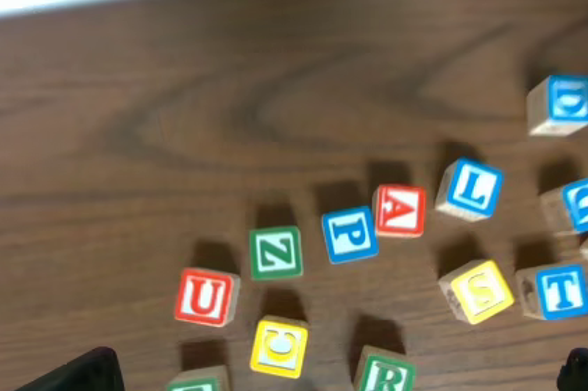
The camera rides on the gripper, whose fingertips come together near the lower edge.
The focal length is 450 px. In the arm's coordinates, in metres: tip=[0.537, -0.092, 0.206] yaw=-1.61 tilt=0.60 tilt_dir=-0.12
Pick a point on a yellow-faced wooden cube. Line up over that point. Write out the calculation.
Yellow-faced wooden cube: at (283, 333)
Going straight down, the gripper lands at: (317, 309)
Offset right in the picture ≈ -0.021 m
Offset up in the picture ≈ -0.013 m
Picture right, in the arm's axes = (cos(yaw), sin(yaw)) = (cos(-1.61), sin(-1.61)) = (-0.039, -0.999)
Picture up, in the arm's axes = (-sin(yaw), cos(yaw)) = (0.999, -0.039)
Move = offset right × picture right + offset up × picture up = -0.021 × (-0.039, -0.999) + (-0.013) × (0.999, -0.039) = (-0.012, 0.021) m
Goal = tip + move = (0.537, -0.092) + (-0.012, 0.021) = (0.525, -0.071) m
Length of the move = √((-0.012)² + 0.021²) = 0.024 m
Already lined up (within 0.02 m)? 0.024 ≥ 0.02, so no
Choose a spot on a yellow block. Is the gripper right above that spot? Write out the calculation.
Yellow block: at (481, 290)
Going straight down, the gripper lands at: (317, 309)
Offset right in the picture ≈ 0.100 m
Offset up in the picture ≈ 0.014 m
Picture right, in the arm's axes = (cos(yaw), sin(yaw)) = (cos(-1.61), sin(-1.61)) = (-0.039, -0.999)
Picture up, in the arm's axes = (-sin(yaw), cos(yaw)) = (0.999, -0.039)
Move = offset right × picture right + offset up × picture up = 0.100 × (-0.039, -0.999) + 0.014 × (0.999, -0.039) = (0.010, -0.100) m
Goal = tip + move = (0.537, -0.092) + (0.010, -0.100) = (0.547, -0.192) m
Length of the move = √(0.010² + (-0.100)²) = 0.100 m
Lined up (within 0.02 m)? 0.100 ≥ 0.02, so no
